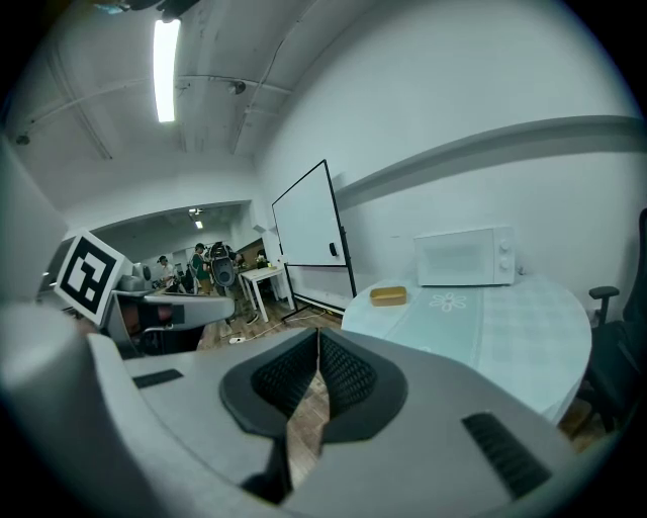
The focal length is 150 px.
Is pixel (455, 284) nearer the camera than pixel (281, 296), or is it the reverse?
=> Pixel (455, 284).
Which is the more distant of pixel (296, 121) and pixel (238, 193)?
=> Pixel (238, 193).
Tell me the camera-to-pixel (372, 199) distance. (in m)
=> About 1.21 m.
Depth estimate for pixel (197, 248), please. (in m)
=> About 2.85 m.
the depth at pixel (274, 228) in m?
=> About 2.62 m.
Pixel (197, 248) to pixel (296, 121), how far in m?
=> About 3.18 m.
